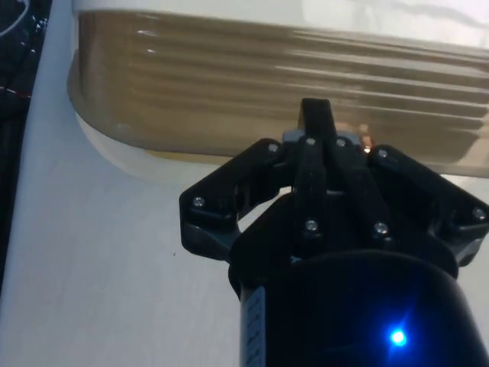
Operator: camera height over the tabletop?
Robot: 512mm
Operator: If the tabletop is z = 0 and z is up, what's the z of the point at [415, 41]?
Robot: 269mm
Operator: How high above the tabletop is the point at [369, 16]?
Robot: 272mm
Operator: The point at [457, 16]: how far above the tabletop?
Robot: 269mm
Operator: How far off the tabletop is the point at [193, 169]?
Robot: 154mm
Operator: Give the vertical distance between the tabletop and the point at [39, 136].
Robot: 0mm
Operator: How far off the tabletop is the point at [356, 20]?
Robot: 272mm
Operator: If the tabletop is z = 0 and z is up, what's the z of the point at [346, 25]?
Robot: 273mm
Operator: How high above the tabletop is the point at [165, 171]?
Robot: 153mm
